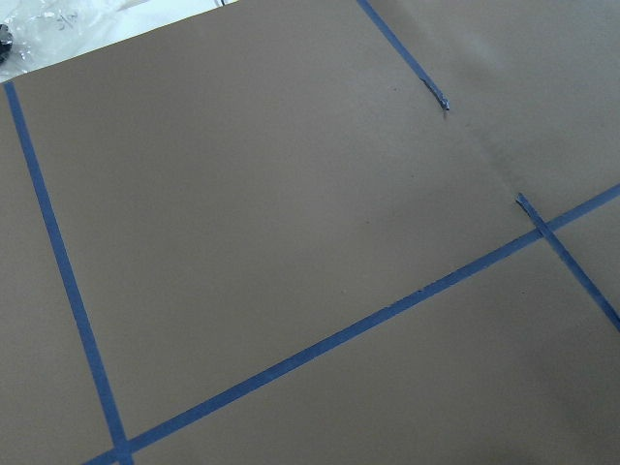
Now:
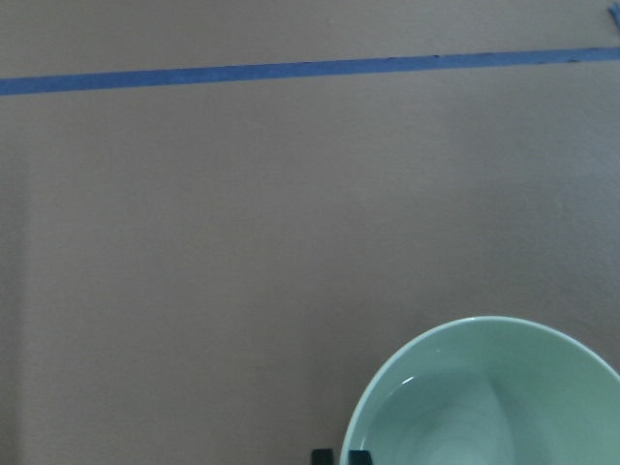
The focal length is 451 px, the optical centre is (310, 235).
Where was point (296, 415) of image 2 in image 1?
out of view
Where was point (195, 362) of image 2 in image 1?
out of view
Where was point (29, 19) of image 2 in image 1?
[180, 345]
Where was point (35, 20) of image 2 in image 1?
[184, 344]
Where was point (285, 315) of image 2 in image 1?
out of view
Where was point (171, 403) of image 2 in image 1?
out of view
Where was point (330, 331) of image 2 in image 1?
out of view
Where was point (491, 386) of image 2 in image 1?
out of view
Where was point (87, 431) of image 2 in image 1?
out of view
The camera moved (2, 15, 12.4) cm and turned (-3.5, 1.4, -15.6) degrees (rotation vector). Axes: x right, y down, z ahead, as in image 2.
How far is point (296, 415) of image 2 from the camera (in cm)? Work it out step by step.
Same point in image 1: out of view, so can't triangulate
Depth by eye ≈ 19.7 cm
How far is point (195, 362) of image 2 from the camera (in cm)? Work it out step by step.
Same point in image 1: out of view, so can't triangulate
Depth by eye ≈ 19.8 cm
